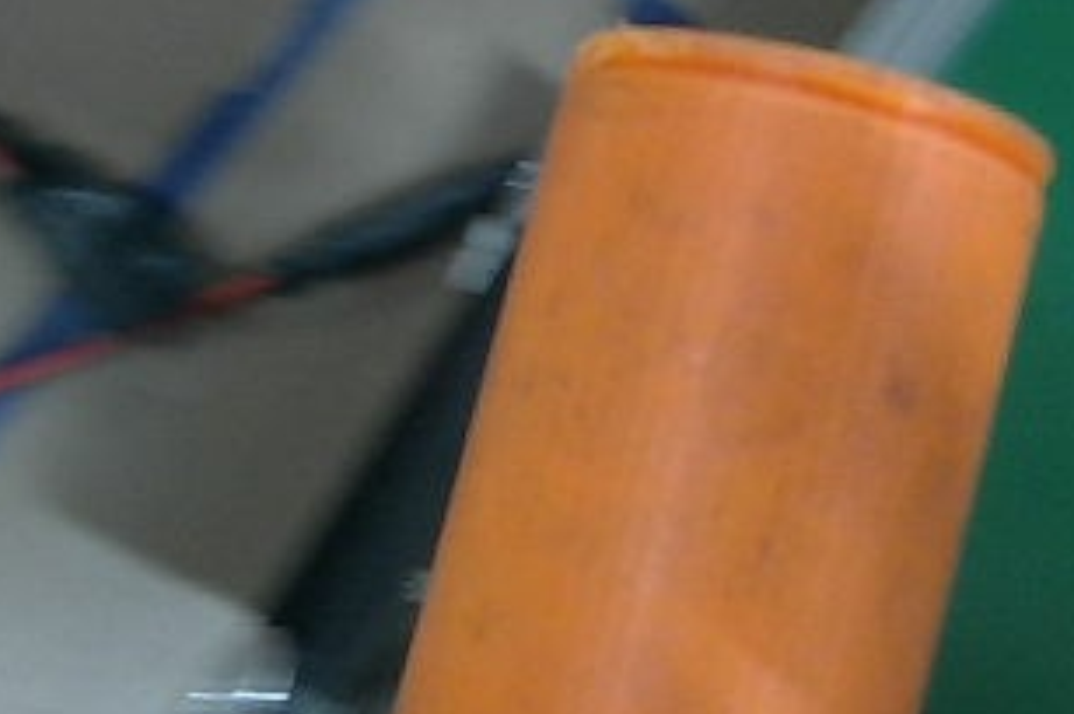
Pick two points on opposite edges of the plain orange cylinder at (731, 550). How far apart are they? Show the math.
True span ≈ 4.5 cm
Endpoints: (459, 482), (948, 605)
Span in the image = sqrt((948 - 459)^2 + (605 - 482)^2) = 504 px
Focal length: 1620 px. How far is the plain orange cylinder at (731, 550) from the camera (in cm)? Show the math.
Distance = focal length * true span / span in the image = 1620 * 4.5 / 504 = 14.5 cm
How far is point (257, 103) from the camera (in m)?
0.307
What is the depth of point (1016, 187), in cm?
14.1
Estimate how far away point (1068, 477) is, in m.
0.285
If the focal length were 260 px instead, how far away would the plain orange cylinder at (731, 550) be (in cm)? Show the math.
Distance = focal length * true span / span in the image = 260 * 4.5 / 504 = 2.3 cm
